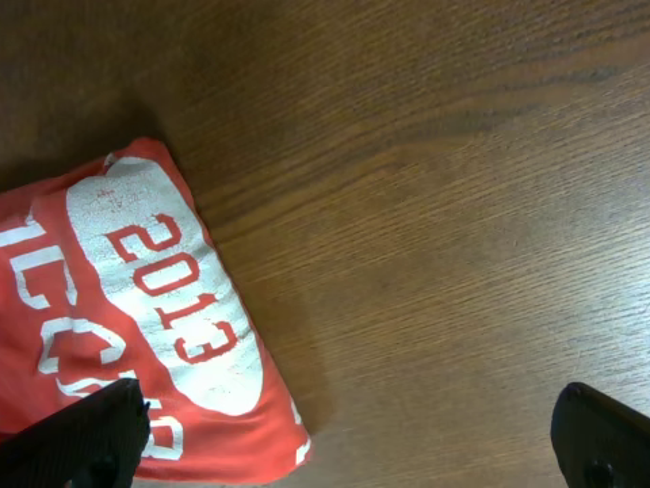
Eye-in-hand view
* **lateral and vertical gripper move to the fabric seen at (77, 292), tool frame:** Left by 0.13 m; down by 0.04 m.
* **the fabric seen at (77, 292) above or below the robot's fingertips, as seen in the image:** Above.
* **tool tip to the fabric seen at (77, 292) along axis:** 0.11 m.
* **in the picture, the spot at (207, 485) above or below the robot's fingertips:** Below.
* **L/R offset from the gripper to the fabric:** Left by 0.13 m.
